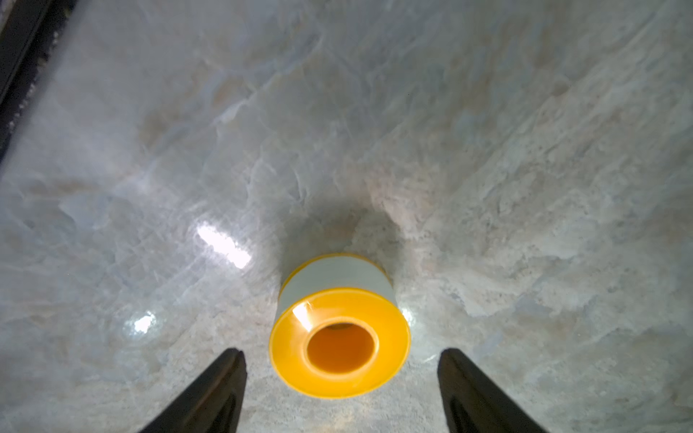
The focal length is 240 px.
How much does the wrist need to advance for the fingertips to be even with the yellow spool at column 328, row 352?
approx. 0.9 cm
